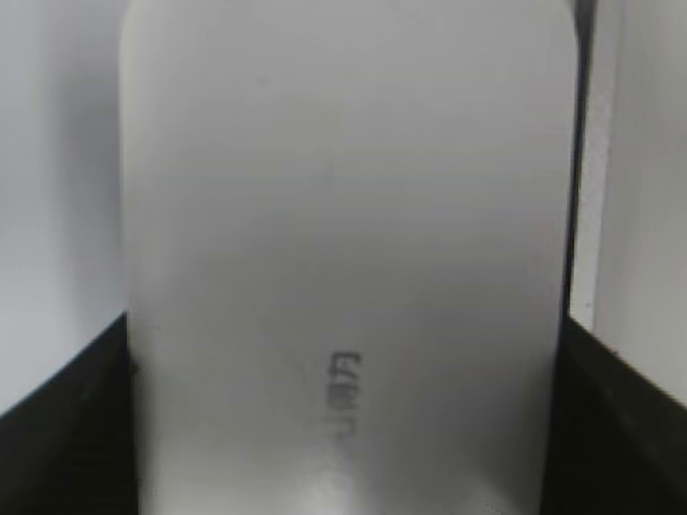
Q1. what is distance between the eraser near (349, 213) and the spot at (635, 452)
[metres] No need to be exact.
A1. approx. 0.04 metres

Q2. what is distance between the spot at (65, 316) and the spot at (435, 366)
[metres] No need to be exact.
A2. approx. 0.09 metres

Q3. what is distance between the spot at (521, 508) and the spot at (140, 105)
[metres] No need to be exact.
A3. approx. 0.08 metres

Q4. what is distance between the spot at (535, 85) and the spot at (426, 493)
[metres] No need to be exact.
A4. approx. 0.06 metres

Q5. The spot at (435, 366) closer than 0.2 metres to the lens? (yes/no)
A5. yes

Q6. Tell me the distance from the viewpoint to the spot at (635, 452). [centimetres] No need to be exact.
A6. approx. 8 centimetres

